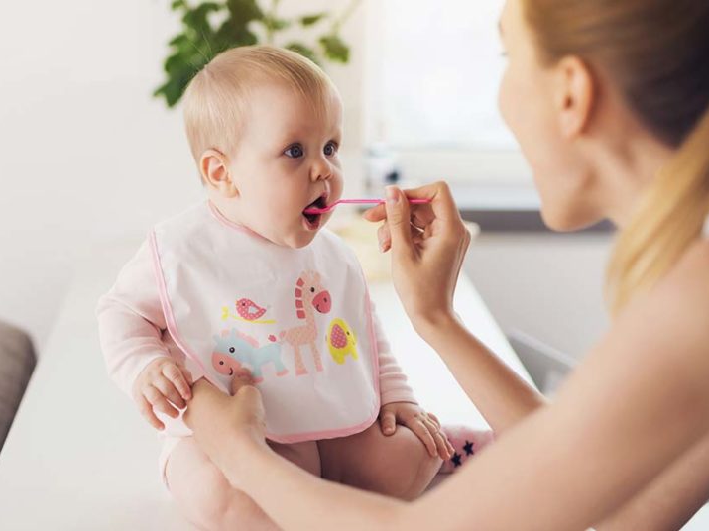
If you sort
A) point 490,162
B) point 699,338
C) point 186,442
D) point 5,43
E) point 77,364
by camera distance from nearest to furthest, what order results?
point 699,338
point 186,442
point 77,364
point 5,43
point 490,162

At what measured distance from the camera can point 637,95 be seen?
2.57 feet

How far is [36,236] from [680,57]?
1809mm

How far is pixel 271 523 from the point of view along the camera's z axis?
1022 mm

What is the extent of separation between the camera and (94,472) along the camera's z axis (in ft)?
3.96

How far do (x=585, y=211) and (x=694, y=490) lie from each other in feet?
1.12

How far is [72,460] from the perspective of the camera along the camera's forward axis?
1239mm

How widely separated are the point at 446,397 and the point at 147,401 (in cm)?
51

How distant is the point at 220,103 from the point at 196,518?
1.34 ft

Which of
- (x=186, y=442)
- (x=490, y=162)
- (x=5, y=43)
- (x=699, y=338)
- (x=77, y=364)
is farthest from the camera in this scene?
(x=490, y=162)

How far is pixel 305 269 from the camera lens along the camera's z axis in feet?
3.79

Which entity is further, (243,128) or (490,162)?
(490,162)

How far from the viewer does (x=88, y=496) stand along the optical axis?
1146 millimetres

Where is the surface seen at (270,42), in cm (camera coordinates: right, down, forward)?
(-16, -44, 218)

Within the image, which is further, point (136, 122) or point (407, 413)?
point (136, 122)

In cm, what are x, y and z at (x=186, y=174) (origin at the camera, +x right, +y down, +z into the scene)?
(-35, -19, 231)

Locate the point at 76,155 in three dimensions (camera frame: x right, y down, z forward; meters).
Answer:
(-0.57, -0.23, 2.29)

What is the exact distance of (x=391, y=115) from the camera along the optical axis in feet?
9.01

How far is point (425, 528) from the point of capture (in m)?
0.81

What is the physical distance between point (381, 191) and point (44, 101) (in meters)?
0.77

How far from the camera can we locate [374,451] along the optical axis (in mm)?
1121

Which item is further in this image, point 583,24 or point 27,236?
point 27,236

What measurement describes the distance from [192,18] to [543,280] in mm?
1050
